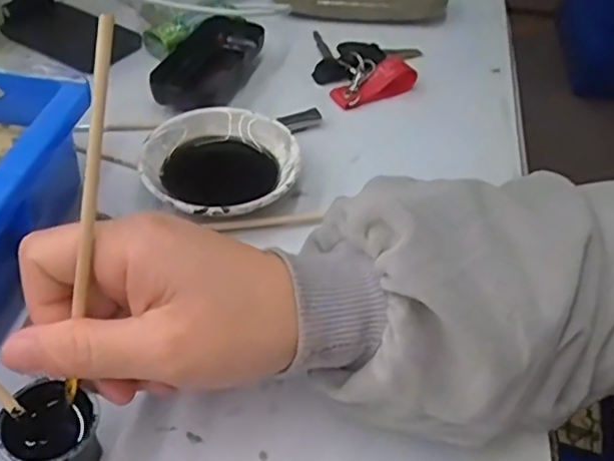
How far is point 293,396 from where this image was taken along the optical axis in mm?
275

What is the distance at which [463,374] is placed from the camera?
22.6 centimetres

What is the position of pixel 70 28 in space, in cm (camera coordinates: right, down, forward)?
(-19.8, -16.9, 50.1)

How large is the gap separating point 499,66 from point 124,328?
0.394m

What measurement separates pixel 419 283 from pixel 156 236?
0.096 metres

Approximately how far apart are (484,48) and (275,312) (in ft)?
1.199

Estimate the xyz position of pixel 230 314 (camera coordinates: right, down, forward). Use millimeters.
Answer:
(-27, 29, 211)

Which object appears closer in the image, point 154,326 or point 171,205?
point 154,326

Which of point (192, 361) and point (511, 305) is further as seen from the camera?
point (511, 305)

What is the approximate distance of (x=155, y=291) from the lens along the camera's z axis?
0.679 ft

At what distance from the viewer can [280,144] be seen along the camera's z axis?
38.2 centimetres

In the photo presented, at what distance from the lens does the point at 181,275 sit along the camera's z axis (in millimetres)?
208

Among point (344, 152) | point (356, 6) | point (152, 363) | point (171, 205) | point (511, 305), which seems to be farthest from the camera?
point (356, 6)

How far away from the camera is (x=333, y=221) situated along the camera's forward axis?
26.7 centimetres

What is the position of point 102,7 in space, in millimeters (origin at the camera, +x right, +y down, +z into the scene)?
(-176, -192, 517)

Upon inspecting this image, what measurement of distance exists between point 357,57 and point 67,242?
1.016ft

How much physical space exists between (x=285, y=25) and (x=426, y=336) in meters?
0.373

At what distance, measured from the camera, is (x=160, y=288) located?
207 mm

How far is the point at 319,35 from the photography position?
51.2cm

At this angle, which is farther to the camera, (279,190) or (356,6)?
(356,6)

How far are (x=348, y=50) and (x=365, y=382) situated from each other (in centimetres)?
31.1

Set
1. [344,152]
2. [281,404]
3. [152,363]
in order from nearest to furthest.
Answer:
[152,363] → [281,404] → [344,152]

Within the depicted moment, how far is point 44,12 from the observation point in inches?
19.85
